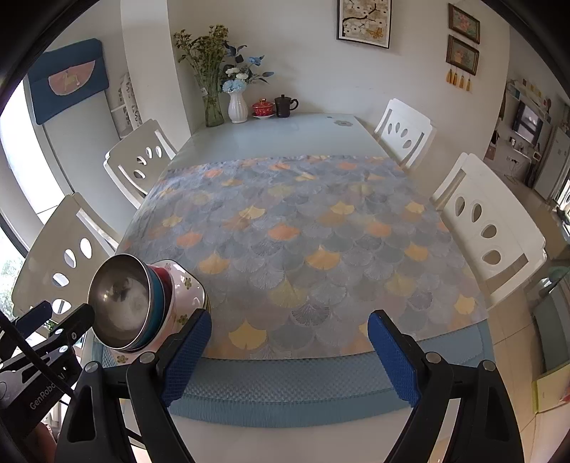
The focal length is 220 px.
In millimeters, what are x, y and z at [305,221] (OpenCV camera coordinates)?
(39, -63, 443)

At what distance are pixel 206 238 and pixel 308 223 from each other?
0.21 meters

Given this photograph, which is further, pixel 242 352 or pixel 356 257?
pixel 356 257

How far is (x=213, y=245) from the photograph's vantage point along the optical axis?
41.2 cm

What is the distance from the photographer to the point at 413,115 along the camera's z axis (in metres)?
0.61

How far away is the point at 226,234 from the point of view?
1.404 feet

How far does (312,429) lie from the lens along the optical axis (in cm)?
21.7

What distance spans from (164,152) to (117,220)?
59.2 cm

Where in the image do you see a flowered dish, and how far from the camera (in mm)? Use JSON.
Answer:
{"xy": [185, 289], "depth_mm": 310}

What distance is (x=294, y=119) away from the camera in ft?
2.92

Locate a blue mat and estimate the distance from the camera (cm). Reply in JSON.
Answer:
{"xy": [285, 385], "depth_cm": 25.6}

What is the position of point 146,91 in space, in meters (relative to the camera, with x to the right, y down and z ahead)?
(-0.620, -0.719, 0.627)

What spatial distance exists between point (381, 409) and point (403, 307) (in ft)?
0.55

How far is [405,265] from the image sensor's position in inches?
14.47

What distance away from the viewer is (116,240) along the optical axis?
1.628 feet

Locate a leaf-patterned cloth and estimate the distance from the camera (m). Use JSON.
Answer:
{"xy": [303, 232], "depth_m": 0.426}

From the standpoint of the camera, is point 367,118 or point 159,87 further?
point 367,118

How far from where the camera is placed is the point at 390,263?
1.222 feet

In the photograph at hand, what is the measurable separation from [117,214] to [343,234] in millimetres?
1262

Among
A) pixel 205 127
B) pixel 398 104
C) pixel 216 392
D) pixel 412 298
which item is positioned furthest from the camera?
pixel 205 127

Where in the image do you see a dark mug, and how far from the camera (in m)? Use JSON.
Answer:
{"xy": [285, 105], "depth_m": 0.866}
